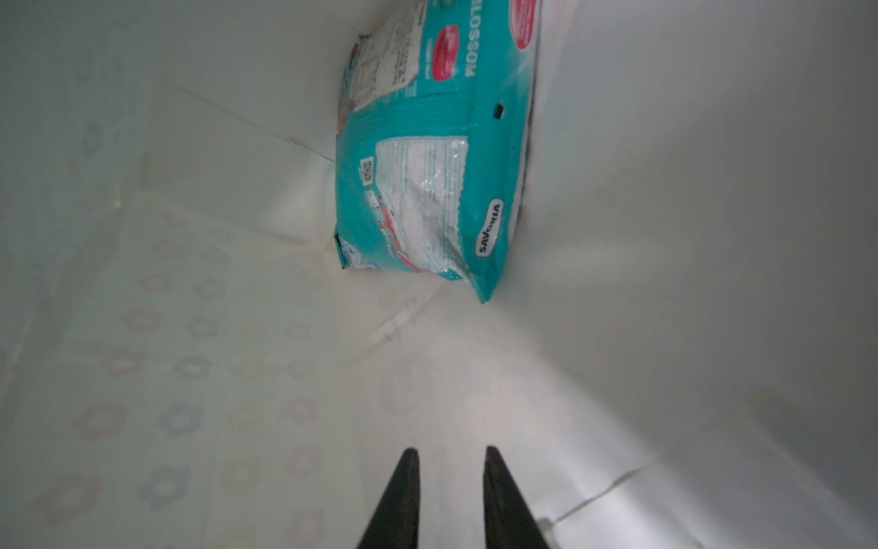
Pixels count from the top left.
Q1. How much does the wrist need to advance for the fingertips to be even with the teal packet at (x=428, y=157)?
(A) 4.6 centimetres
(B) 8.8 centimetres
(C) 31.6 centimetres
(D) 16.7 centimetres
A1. (B)

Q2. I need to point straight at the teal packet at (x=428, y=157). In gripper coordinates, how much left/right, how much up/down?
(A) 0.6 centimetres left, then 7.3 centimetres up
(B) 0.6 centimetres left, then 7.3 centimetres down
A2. (A)

